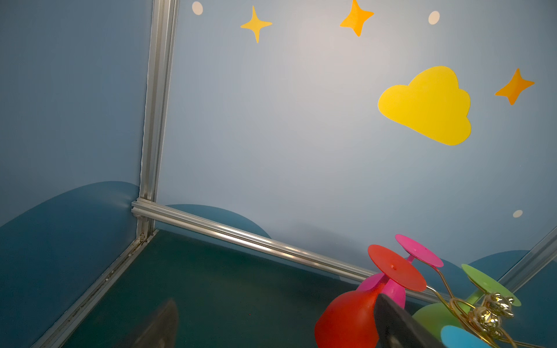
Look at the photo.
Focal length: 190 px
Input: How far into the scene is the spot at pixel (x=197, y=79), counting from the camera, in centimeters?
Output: Roughly 44.0 centimeters from the viewpoint.
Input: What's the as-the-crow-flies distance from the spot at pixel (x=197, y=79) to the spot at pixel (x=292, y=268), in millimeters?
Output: About 545 millimeters, straight-line.
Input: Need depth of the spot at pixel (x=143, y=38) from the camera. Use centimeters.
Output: Around 38.3 centimeters.
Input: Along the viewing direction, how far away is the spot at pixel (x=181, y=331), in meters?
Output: The depth is 0.375 meters.
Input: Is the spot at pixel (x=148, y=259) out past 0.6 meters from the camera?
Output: No
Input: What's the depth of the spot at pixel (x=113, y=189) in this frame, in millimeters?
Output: Roughly 428 millimeters.
